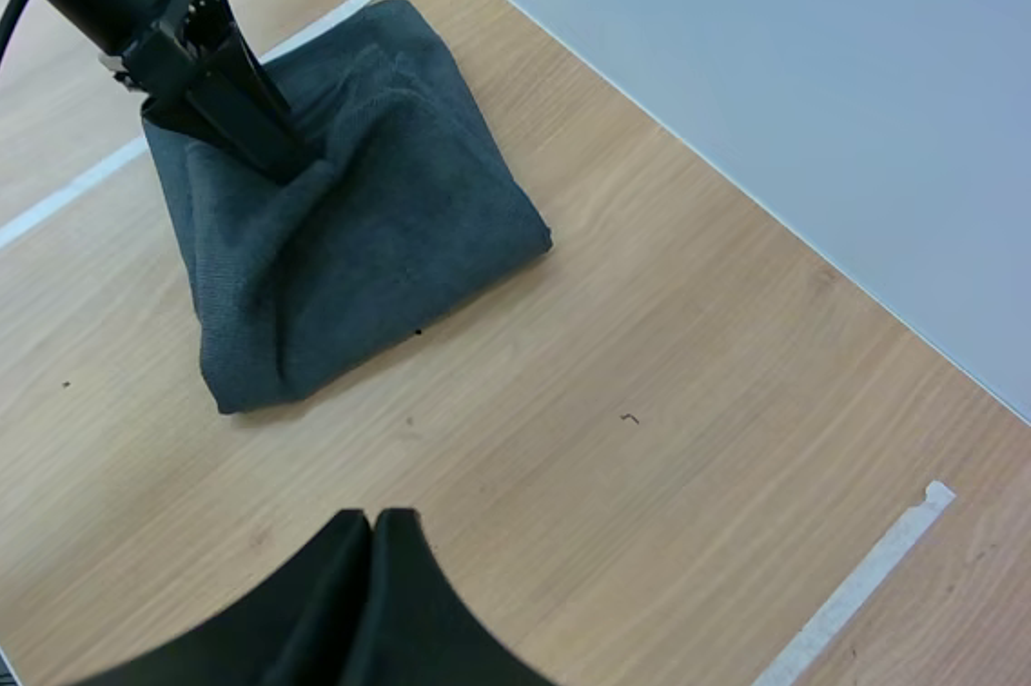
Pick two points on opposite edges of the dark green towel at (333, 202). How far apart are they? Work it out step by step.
Real size ≈ 18.9 cm
Edge pixels: (189, 276), (485, 126)
Size in pixels = sqrt((485 - 189)^2 + (276 - 126)^2) = 332 px
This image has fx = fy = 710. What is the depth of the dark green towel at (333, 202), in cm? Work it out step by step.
Depth = focal length * real size / size in pixels = 710 * 18.9 / 332 = 40.4 cm
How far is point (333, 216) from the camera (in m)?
0.39
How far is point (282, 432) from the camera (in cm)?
36.0
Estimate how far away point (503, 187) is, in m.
0.40
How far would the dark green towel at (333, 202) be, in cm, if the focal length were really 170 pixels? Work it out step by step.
Depth = focal length * real size / size in pixels = 170 * 18.9 / 332 = 9.7 cm
